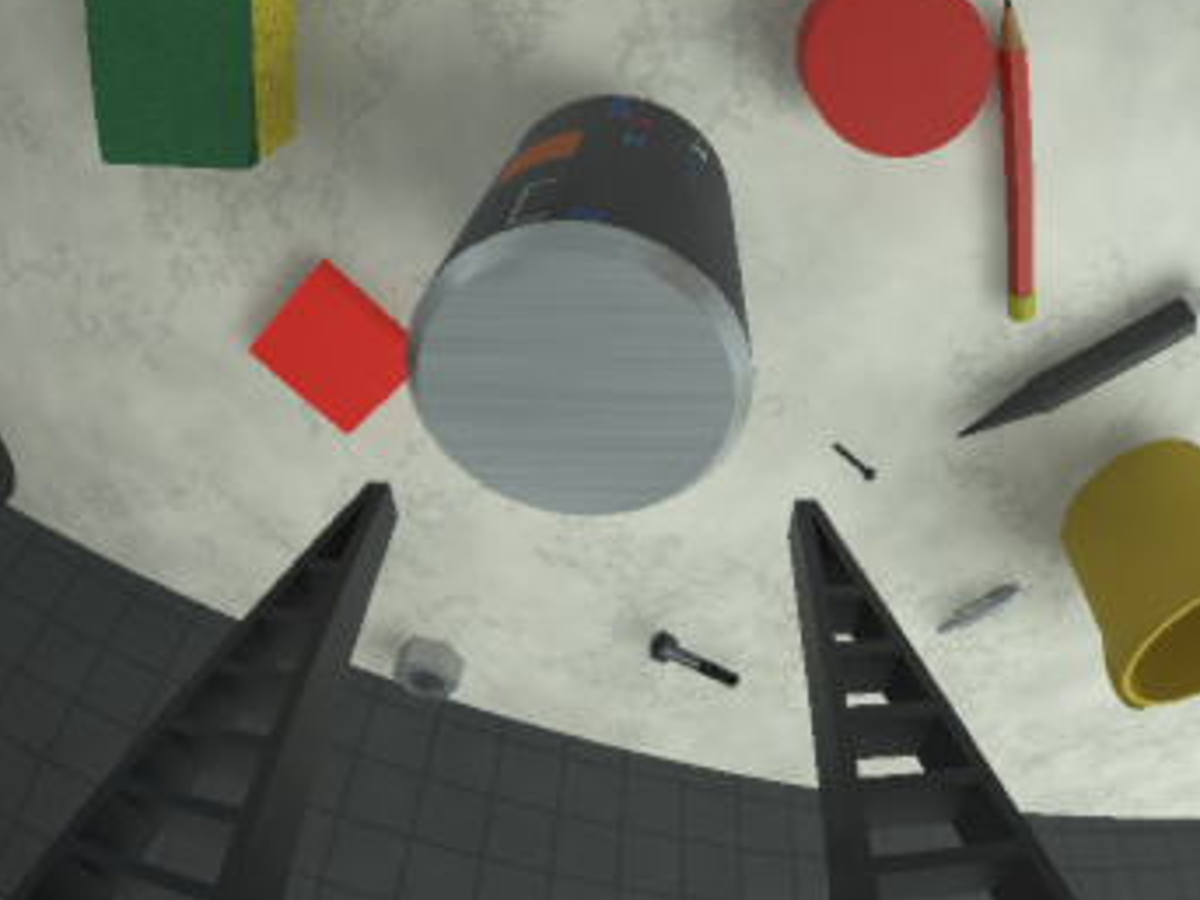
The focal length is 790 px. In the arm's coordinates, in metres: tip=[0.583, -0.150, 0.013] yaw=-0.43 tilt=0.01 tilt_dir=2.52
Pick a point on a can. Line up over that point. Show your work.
Can: at (589, 316)
Going straight down, the gripper lands at: (611, 357)
Offset right in the image ~ -0.004 m
Offset up in the image ~ 0.008 m
Image right, in the arm's axes = (cos(yaw), sin(yaw)) = (cos(-0.43), sin(-0.43)) = (0.909, -0.417)
Image up, in the arm's axes = (-sin(yaw), cos(yaw)) = (0.417, 0.909)
Move = offset right * image right + offset up * image up = -0.004 * (0.909, -0.417) + 0.008 * (0.417, 0.909) = (0.000, 0.009) m
Goal = tip + move = (0.583, -0.150) + (0.000, 0.009) = (0.583, -0.141) m
Distance to move = sqrt(0.000**2 + 0.009**2) = 0.009 m
Lined up before moving (within 0.02 m)? 0.009 < 0.02, so yes
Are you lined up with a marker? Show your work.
Marker: at (1103, 358)
Going straight down, the gripper lands at: (611, 357)
Offset right in the image ~ 0.175 m
Offset up in the image ~ -0.054 m
Image right, in the arm's axes = (cos(yaw), sin(yaw)) = (cos(-0.43), sin(-0.43)) = (0.909, -0.417)
Image up, in the arm's axes = (-sin(yaw), cos(yaw)) = (0.417, 0.909)
Move = offset right * image right + offset up * image up = 0.175 * (0.909, -0.417) + (-0.054) * (0.417, 0.909) = (0.137, -0.122) m
Goal = tip + move = (0.583, -0.150) + (0.137, -0.122) = (0.720, -0.272) m
Distance to move = sqrt(0.137**2 + (-0.122)**2) = 0.183 m
Lined up (within 0.02 m)? 0.183 >= 0.02, so no
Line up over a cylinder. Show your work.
Cylinder: at (893, 61)
Going straight down, the gripper lands at: (611, 357)
Offset right in the image ~ 0.070 m
Offset up in the image ~ 0.046 m
Image right, in the arm's axes = (cos(yaw), sin(yaw)) = (cos(-0.43), sin(-0.43)) = (0.909, -0.417)
Image up, in the arm's axes = (-sin(yaw), cos(yaw)) = (0.417, 0.909)
Move = offset right * image right + offset up * image up = 0.070 * (0.909, -0.417) + 0.046 * (0.417, 0.909) = (0.083, 0.013) m
Goal = tip + move = (0.583, -0.150) + (0.083, 0.013) = (0.666, -0.137) m
Distance to move = sqrt(0.083**2 + 0.013**2) = 0.084 m
Lined up before moving (within 0.02 m)? 0.084 >= 0.02, so no
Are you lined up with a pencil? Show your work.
Pencil: at (1016, 166)
Going straight down, the gripper lands at: (611, 357)
Offset right in the image ~ 0.121 m
Offset up in the image ~ 0.015 m
Image right, in the arm's axes = (cos(yaw), sin(yaw)) = (cos(-0.43), sin(-0.43)) = (0.909, -0.417)
Image up, in the arm's axes = (-sin(yaw), cos(yaw)) = (0.417, 0.909)
Move = offset right * image right + offset up * image up = 0.121 * (0.909, -0.417) + 0.015 * (0.417, 0.909) = (0.116, -0.037) m
Goal = tip + move = (0.583, -0.150) + (0.116, -0.037) = (0.699, -0.187) m
Distance to move = sqrt(0.116**2 + (-0.037)**2) = 0.122 m
Lined up (within 0.02 m)? 0.122 >= 0.02, so no
